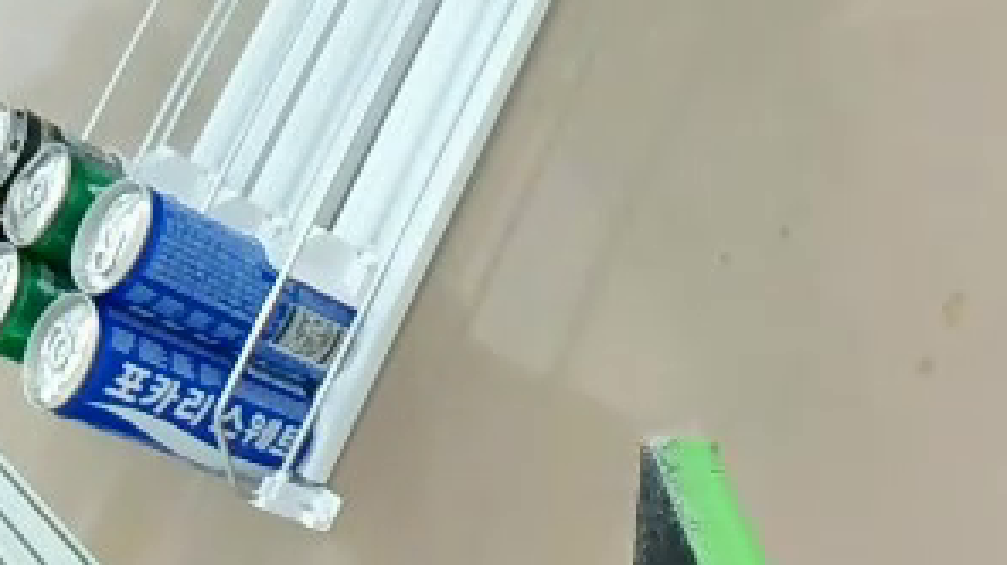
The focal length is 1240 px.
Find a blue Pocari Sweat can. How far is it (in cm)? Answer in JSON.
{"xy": [154, 256], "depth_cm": 49.7}
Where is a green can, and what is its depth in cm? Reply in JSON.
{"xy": [11, 291], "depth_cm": 54.9}
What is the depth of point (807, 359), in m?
0.434
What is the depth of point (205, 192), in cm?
69.9
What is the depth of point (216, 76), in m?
0.775
